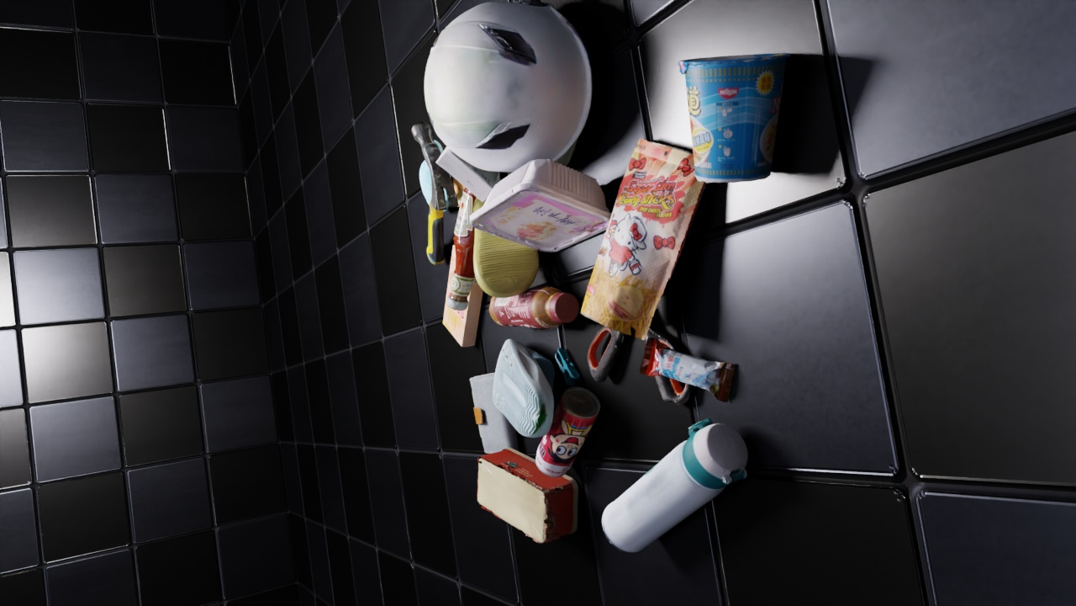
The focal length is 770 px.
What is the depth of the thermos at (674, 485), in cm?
85.6
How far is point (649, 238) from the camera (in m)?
0.820
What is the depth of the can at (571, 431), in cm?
104.8
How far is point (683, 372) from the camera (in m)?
0.819
